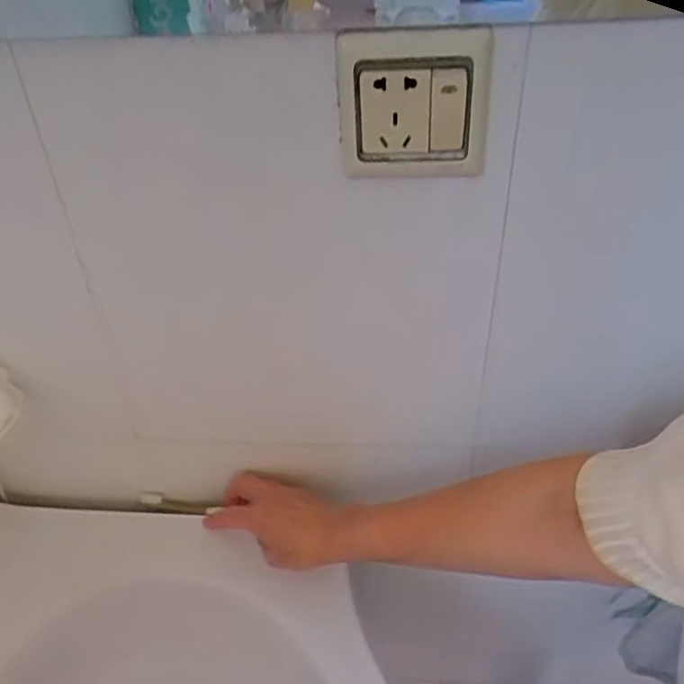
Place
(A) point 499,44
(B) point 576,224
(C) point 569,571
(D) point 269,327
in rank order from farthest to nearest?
(D) point 269,327, (B) point 576,224, (C) point 569,571, (A) point 499,44

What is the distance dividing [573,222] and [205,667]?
471 millimetres

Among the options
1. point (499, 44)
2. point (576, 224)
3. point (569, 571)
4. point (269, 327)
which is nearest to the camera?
point (499, 44)

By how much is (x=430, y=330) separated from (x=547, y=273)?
0.103 m

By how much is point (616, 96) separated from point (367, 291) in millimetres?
224

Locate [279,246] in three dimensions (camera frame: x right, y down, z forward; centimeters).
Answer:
(-4.7, -7.2, 51.8)

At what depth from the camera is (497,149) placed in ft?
1.361

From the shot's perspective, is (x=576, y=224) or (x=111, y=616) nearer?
(x=576, y=224)

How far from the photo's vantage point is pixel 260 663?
0.581 m

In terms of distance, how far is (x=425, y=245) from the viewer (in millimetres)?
493

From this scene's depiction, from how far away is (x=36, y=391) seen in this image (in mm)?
591

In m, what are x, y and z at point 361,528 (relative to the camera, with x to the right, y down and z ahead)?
(0.015, 0.144, 0.531)

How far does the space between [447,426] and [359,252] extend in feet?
0.626

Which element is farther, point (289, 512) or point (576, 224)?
point (289, 512)

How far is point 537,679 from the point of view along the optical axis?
2.896 ft

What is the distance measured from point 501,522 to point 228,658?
292 mm

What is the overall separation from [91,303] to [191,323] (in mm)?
79

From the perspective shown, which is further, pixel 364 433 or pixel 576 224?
pixel 364 433

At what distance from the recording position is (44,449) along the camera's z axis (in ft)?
2.091

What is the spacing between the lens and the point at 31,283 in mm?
523

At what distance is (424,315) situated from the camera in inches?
21.78

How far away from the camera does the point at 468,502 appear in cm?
47.0

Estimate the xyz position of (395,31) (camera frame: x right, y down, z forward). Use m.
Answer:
(0.029, -0.167, 0.369)
